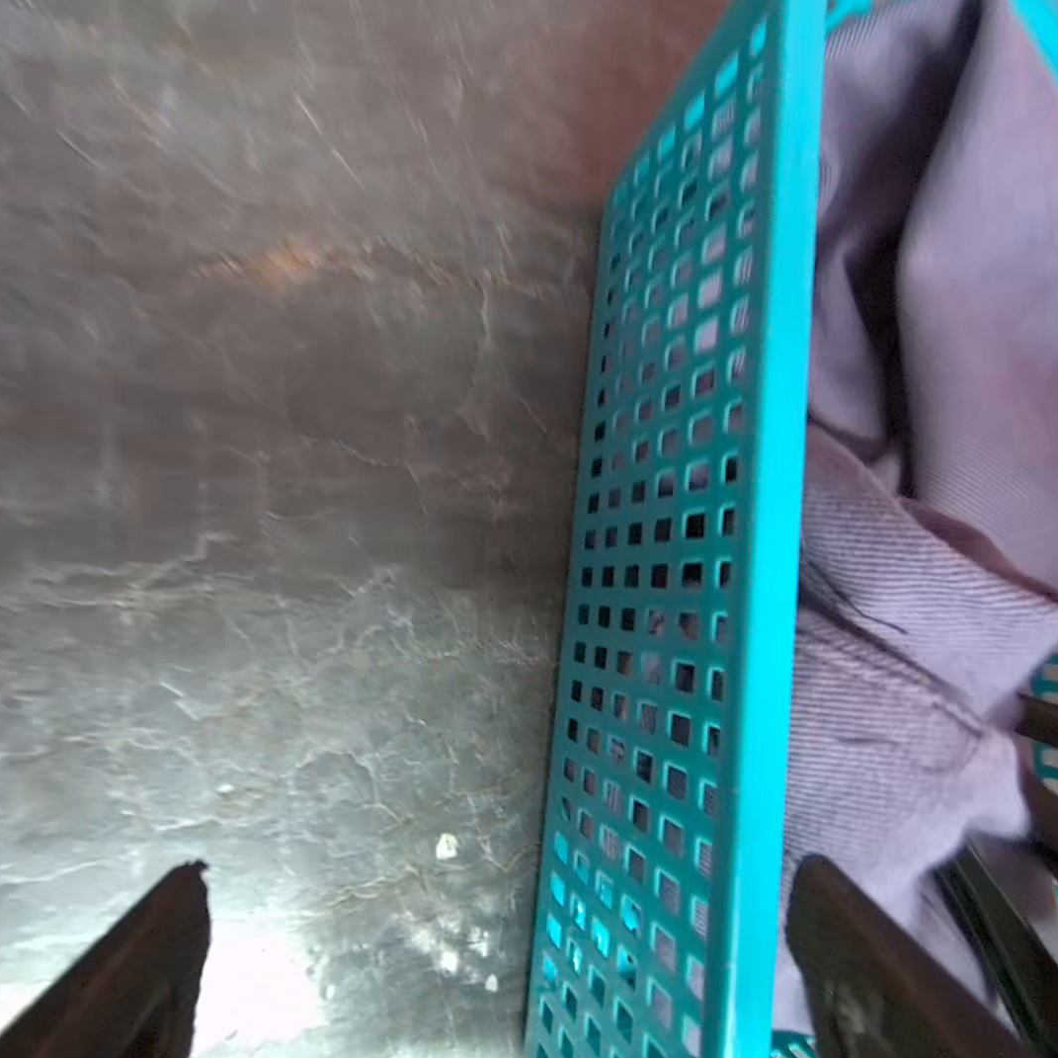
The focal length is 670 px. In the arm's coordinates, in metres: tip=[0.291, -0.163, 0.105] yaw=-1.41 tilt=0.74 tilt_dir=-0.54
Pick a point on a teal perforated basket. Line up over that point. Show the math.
Teal perforated basket: at (661, 860)
Going straight down, the gripper lands at: (310, 748)
Gap right in the image ≈ 0.056 m
Gap up in the image ≈ -0.014 m
Image right, in the arm's axes = (cos(yaw), sin(yaw)) = (cos(-1.41), sin(-1.41)) = (0.160, -0.987)
Image up, in the arm's axes = (-sin(yaw), cos(yaw)) = (0.987, 0.160)
Move = gap right × image right + gap up × image up = 0.056 × (0.160, -0.987) + (-0.014) × (0.987, 0.160) = (-0.005, -0.058) m
Target = tip + move = (0.291, -0.163) + (-0.005, -0.058) = (0.286, -0.221) m
Distance to move = √((-0.005)² + (-0.058)²) = 0.058 m
Already lined up (within 0.02 m)? 0.058 ≥ 0.02, so no
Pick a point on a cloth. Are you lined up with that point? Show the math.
Cloth: at (1011, 338)
Going straight down, the gripper lands at: (310, 748)
Gap right in the image ≈ 0.178 m
Gap up in the image ≈ 0.107 m
Image right, in the arm's axes = (cos(yaw), sin(yaw)) = (cos(-1.41), sin(-1.41)) = (0.160, -0.987)
Image up, in the arm's axes = (-sin(yaw), cos(yaw)) = (0.987, 0.160)
Move = gap right × image right + gap up × image up = 0.178 × (0.160, -0.987) + 0.107 × (0.987, 0.160) = (0.134, -0.159) m
Target = tip + move = (0.291, -0.163) + (0.134, -0.159) = (0.425, -0.322) m
Distance to move = √(0.134² + (-0.159)²) = 0.208 m
Lined up (within 0.02 m)? 0.208 ≥ 0.02, so no
